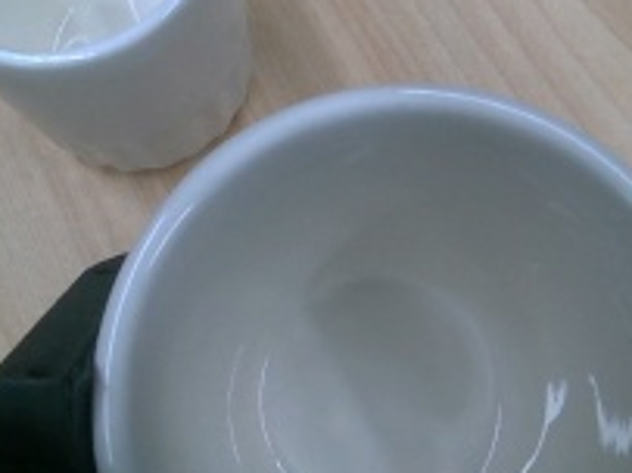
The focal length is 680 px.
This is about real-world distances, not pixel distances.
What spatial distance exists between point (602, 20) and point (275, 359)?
0.152 metres

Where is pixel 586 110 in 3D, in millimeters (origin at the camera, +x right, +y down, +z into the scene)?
(75, -35, 187)

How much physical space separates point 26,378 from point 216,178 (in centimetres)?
2.9

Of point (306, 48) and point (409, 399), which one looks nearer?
point (409, 399)

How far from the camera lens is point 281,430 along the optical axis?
97mm

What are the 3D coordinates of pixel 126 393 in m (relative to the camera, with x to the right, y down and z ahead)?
(-0.020, 0.017, 0.073)

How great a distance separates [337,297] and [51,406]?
45 mm

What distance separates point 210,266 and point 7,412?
0.090ft

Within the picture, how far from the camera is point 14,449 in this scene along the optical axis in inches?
2.70

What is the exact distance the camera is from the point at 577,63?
0.624 feet

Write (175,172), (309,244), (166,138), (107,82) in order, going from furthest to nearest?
(175,172)
(166,138)
(107,82)
(309,244)

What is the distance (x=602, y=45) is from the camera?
7.54 inches

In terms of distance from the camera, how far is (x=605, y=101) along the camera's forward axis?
188 millimetres

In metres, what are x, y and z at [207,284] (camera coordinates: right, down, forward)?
(-0.013, 0.006, 0.084)

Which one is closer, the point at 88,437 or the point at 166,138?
the point at 88,437

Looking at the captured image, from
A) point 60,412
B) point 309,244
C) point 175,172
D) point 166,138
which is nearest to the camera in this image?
point 60,412

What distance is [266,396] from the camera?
9.8 cm

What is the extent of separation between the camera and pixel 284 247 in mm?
90

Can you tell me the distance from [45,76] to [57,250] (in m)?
0.071

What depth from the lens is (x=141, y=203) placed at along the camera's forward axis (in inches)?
7.15

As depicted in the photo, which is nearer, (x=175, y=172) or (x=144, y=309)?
(x=144, y=309)

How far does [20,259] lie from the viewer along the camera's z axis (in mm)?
178

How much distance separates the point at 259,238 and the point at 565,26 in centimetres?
14.5
